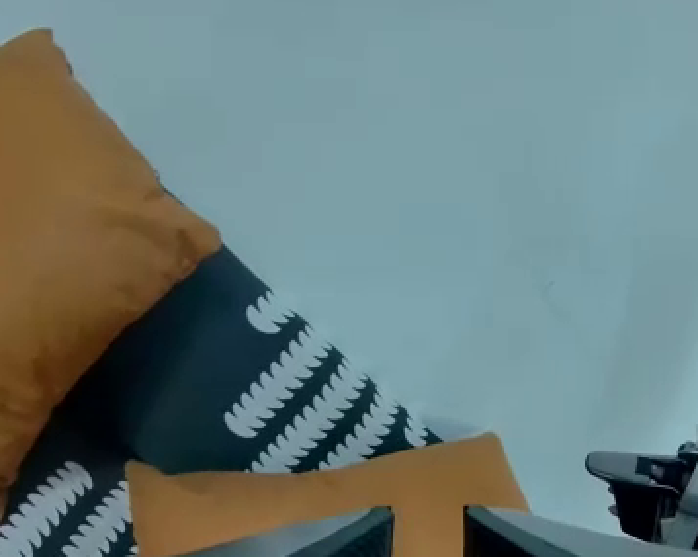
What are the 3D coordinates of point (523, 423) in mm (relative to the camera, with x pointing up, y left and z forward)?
(-247, -301, 413)

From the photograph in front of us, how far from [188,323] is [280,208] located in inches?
7.34

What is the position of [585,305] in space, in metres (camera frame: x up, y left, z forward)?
(-0.024, -0.374, 0.379)

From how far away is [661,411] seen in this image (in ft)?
1.201

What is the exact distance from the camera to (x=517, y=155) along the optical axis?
0.375 meters

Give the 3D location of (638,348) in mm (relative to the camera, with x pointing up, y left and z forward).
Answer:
(-98, -525, 368)

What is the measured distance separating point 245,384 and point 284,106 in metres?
0.362

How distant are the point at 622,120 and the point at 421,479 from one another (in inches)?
24.53

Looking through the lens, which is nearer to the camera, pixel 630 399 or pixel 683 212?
pixel 683 212

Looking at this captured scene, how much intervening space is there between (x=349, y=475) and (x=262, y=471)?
0.148 metres

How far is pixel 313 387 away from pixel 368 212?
0.240m

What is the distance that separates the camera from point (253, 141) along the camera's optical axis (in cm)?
41.6

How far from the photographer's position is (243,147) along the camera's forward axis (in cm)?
41.9

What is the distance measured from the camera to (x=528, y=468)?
42.1cm

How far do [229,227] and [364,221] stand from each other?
0.187 m

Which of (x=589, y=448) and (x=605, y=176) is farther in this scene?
(x=589, y=448)

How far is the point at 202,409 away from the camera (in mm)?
350

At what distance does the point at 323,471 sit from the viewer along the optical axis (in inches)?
10.71

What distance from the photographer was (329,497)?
0.246 m

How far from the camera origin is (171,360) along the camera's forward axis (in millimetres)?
350
